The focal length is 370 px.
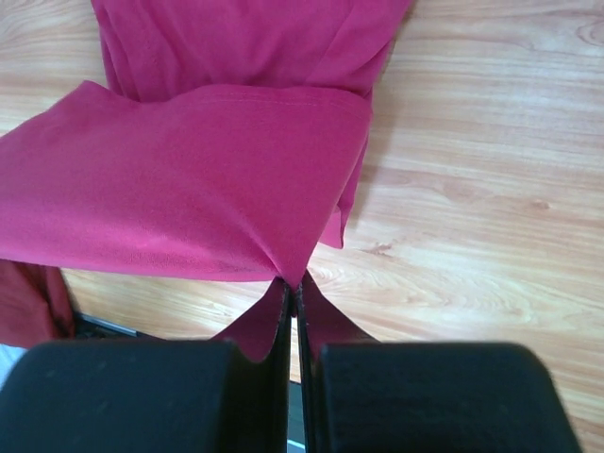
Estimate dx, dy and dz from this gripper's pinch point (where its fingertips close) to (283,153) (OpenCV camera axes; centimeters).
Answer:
(-0.6, -5.4, 2.5)

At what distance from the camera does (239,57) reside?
232 mm

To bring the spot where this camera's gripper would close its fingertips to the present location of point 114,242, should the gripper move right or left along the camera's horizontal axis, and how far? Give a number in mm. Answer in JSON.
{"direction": "left", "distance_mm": 72}

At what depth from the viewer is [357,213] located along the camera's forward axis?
278 mm

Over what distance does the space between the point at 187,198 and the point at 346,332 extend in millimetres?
96

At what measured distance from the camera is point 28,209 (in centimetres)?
15.2

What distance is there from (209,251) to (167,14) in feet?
0.592

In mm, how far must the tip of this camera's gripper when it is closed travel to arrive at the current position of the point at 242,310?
251

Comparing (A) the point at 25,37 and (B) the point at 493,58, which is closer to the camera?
(B) the point at 493,58

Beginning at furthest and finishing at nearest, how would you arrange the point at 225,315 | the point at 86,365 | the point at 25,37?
the point at 225,315 > the point at 25,37 > the point at 86,365

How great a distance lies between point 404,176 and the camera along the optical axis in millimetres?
249

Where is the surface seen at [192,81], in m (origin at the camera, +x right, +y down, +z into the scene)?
(-0.073, -0.099, 0.252)

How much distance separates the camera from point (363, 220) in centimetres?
27.8

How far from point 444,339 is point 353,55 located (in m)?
0.240

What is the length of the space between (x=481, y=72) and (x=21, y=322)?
581mm

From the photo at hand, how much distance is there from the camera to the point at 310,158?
173 mm

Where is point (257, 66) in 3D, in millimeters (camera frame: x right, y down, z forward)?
(-26, -100, 231)

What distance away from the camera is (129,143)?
0.593 ft

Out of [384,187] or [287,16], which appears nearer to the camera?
[287,16]

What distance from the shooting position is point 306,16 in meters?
0.207

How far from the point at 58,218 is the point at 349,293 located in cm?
23.3

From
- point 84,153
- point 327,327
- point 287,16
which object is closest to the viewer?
point 327,327

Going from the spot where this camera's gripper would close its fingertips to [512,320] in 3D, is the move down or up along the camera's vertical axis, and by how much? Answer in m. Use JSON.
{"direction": "down", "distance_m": 0.053}

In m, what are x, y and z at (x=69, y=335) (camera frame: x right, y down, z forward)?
(-0.321, 0.155, 0.508)

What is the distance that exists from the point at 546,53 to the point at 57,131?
0.269 m

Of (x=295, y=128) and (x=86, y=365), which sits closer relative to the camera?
(x=86, y=365)

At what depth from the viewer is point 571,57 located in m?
0.186
